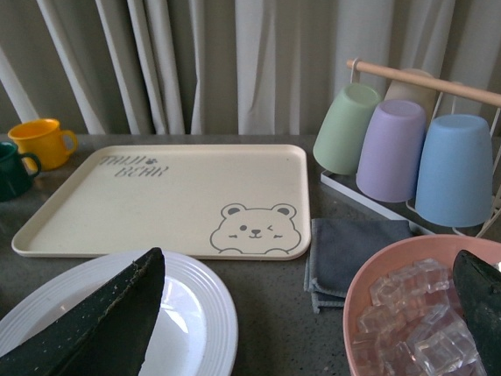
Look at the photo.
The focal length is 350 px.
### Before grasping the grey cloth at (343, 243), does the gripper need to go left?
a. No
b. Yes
a

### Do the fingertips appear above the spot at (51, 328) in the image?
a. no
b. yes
b

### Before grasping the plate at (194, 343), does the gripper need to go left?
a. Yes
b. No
a

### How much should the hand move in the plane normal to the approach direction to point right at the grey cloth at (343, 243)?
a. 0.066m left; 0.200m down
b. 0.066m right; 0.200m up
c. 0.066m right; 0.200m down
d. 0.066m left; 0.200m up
c

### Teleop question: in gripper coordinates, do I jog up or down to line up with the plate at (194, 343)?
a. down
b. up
a

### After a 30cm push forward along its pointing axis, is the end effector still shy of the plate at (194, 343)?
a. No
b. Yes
a

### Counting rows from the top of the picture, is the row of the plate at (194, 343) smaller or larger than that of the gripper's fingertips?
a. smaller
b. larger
b

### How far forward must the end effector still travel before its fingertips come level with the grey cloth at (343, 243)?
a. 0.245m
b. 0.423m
a

